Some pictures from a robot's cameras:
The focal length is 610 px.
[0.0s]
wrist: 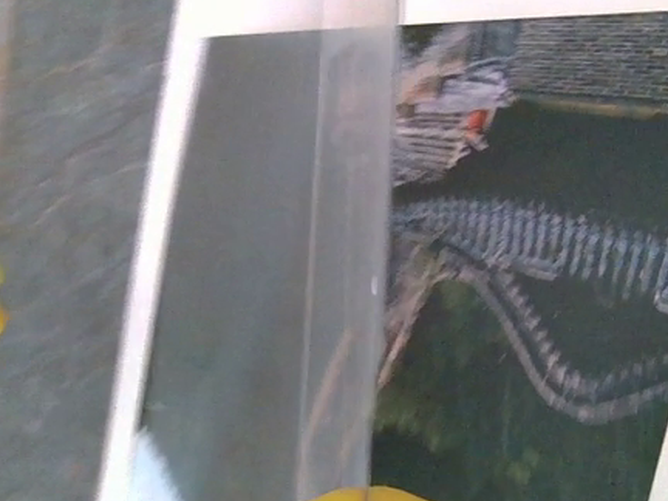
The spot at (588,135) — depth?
About 190 millimetres
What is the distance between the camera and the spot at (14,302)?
About 451 millimetres
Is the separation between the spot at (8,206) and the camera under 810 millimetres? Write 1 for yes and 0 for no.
1
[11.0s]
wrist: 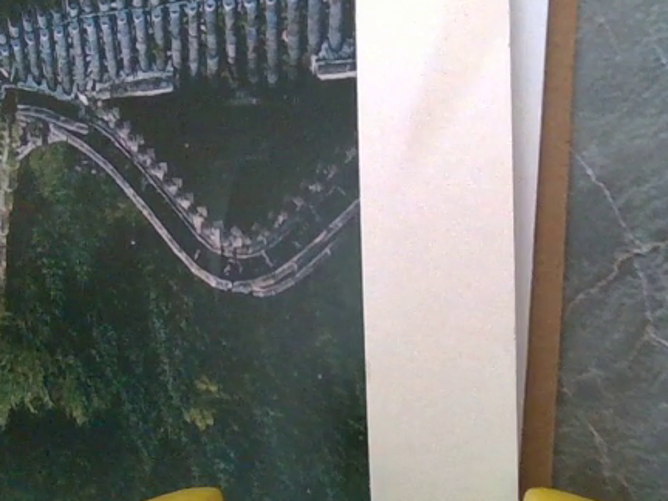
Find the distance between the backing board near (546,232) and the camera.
About 93 millimetres
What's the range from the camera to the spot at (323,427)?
About 108 millimetres
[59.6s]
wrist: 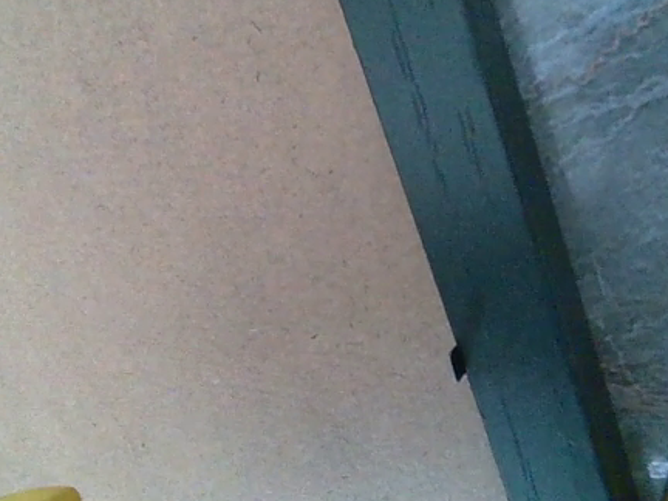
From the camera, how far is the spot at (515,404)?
About 88 millimetres
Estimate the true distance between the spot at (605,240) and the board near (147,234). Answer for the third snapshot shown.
About 85 millimetres
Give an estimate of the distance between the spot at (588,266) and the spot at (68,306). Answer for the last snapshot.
About 113 millimetres
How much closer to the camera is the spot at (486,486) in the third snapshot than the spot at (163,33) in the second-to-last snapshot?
20 millimetres
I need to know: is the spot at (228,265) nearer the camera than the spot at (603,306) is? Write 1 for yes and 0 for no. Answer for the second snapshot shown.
0
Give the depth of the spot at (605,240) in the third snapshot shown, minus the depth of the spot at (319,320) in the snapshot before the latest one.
-26 millimetres
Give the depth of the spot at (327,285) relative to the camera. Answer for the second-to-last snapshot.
About 107 millimetres
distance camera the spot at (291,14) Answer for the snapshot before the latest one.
About 110 millimetres
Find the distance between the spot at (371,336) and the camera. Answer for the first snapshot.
About 236 millimetres
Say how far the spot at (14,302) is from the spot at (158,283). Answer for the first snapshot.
About 181 millimetres
